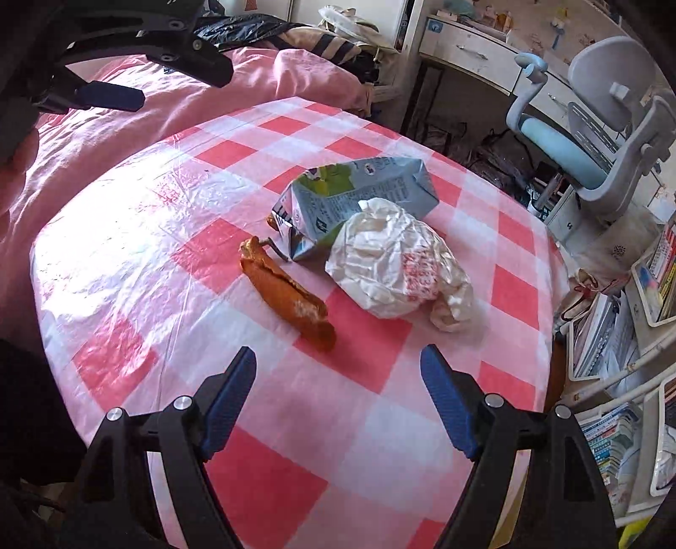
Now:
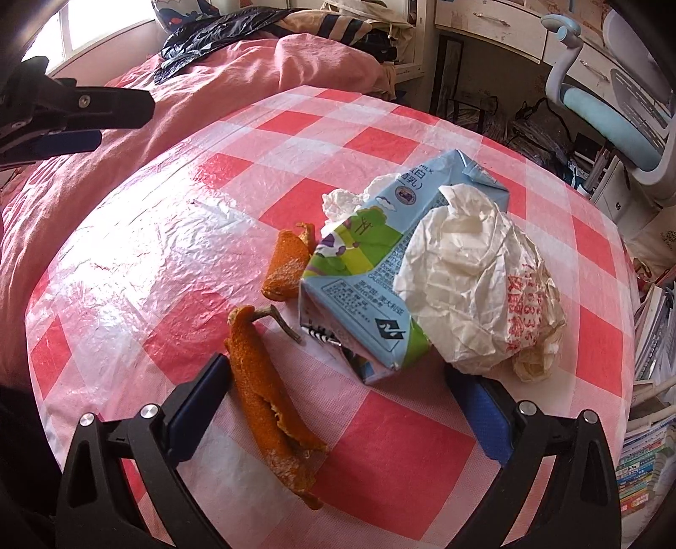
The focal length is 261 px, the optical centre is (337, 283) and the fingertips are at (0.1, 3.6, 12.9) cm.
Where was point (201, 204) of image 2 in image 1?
[218, 172]
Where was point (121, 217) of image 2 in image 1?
[144, 175]
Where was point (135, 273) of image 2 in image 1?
[162, 212]
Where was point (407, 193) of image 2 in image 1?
[371, 168]
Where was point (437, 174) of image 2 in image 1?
[398, 167]
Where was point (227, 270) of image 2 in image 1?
[240, 213]
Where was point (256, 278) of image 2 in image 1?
[262, 219]
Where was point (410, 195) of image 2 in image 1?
[373, 170]
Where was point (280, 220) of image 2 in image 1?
[279, 188]
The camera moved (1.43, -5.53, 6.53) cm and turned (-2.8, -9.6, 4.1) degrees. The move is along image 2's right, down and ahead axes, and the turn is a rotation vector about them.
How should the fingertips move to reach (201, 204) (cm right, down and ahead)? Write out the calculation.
Same point in image 1: (218, 172)
Lens distortion: too large to triangulate
Estimated depth ~ 17.3 cm
Right of the camera ~ -10.4 cm
Down from the camera ~ -6.1 cm
Offset = (right, down, depth) - fingertips = (-10.4, -6.1, 17.3) - (0.1, 3.6, 12.9) = (-10.5, -9.7, 4.4) cm
Between the fingers? no
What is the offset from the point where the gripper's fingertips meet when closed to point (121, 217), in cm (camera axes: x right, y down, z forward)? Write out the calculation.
Same point in image 1: (144, 175)
Lens distortion: noticeable, but triangulation still works here
Without the rotation = (144, 175) rotated by (2.8, 9.6, -4.1) degrees = (195, 183)
Shift in x = 195 - 121 = 74 px
Pixels from centre = 195 - 337 = -142 px
Depth = (focal length * move right - pixels from centre * move ahead) / shift = (261 * 1.43 - (-142) * 6.53) / 74 = (373.23 - (-927.26)) / 74 = 1300.49 / 74 = 17.6 cm
Right of the camera ~ -20.3 cm
Down from the camera ~ -6.2 cm
Offset = (right, down, depth) - fingertips = (-20.3, -6.2, 17.6) - (0.1, 3.6, 12.9) = (-20.4, -9.8, 4.7) cm
Between the fingers? no
